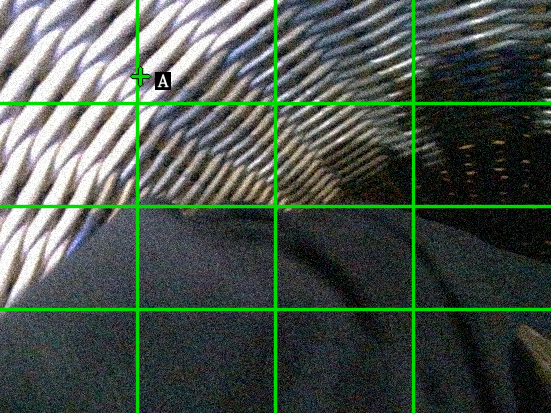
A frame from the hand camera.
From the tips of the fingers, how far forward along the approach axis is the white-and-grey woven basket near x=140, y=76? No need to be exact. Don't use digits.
Four inches.
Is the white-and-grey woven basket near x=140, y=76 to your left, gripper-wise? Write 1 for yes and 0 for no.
1
